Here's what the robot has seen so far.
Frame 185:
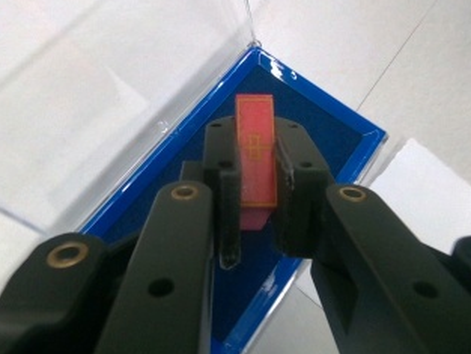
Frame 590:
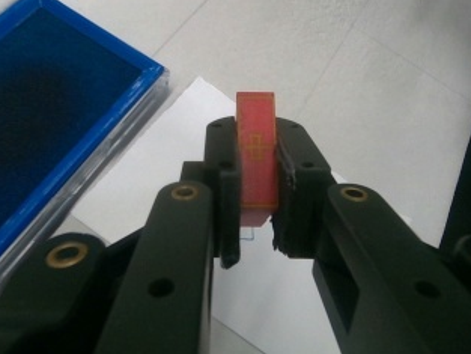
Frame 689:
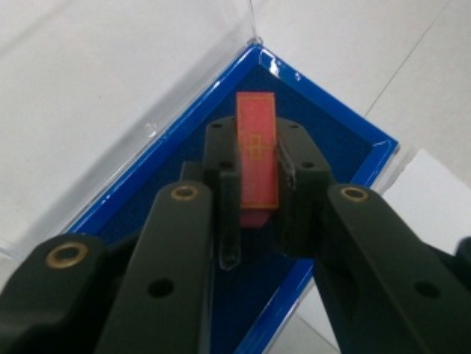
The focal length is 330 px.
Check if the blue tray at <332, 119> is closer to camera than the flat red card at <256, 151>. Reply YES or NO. NO
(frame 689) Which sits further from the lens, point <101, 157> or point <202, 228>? point <101, 157>
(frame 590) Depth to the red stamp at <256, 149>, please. roughly 10 cm
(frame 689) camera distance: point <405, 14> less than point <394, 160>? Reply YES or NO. NO
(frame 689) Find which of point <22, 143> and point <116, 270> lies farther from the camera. point <22, 143>
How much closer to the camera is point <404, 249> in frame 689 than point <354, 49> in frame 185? 14 cm
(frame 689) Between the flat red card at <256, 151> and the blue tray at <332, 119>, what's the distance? roughly 6 cm
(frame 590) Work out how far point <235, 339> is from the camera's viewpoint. roughly 15 cm
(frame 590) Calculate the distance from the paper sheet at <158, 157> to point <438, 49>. roughly 23 cm
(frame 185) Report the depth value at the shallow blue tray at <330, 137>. roughly 16 cm
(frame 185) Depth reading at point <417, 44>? roughly 20 cm
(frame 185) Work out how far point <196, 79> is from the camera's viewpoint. roughly 18 cm
